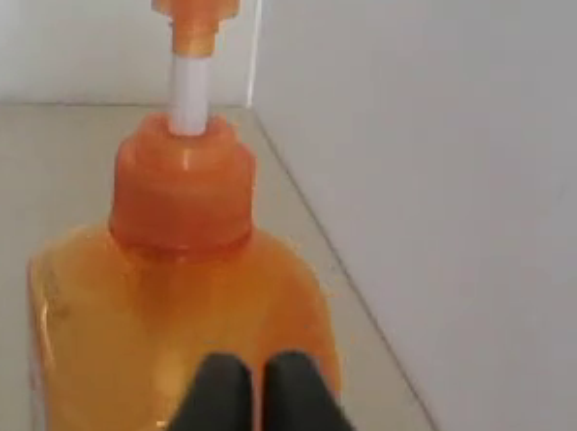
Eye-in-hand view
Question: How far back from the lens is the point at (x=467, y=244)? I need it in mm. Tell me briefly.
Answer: Measured from the camera, the point at (x=467, y=244) is 468 mm away.

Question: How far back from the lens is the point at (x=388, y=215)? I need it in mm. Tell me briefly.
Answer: Measured from the camera, the point at (x=388, y=215) is 565 mm away.

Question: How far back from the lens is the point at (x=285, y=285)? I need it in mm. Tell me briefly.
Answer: Measured from the camera, the point at (x=285, y=285) is 238 mm away.

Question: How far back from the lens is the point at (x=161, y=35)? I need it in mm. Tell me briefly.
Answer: Measured from the camera, the point at (x=161, y=35) is 849 mm away.

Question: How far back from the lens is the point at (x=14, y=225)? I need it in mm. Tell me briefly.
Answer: Measured from the camera, the point at (x=14, y=225) is 651 mm away.

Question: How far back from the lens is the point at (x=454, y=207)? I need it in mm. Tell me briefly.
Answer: Measured from the camera, the point at (x=454, y=207) is 481 mm away.

